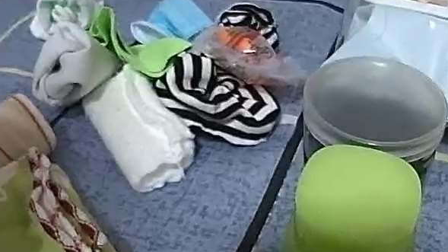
* **the white cloth at (147,140) physical width (centimetres):** 4
* **the black-white striped cloth at (207,95) len (centimetres):** 7
* **distance from camera to the white cloth at (147,140) (centimetres):** 26
